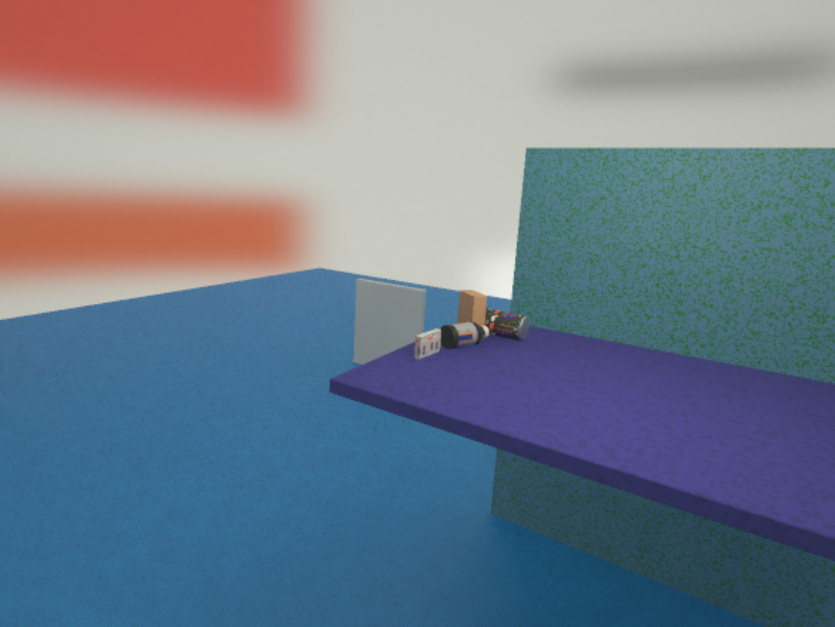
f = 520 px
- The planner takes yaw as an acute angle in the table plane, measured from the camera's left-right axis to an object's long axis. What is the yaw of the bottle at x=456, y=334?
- approx. 35 degrees
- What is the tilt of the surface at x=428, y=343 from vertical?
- approx. 1 degree
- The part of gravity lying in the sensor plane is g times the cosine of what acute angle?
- approx. 14 degrees
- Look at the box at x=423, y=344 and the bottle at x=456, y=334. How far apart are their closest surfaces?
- approx. 2.6 cm
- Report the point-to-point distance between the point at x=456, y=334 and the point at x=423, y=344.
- approx. 10.1 cm
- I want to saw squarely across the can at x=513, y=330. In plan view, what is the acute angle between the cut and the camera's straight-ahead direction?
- approx. 32 degrees
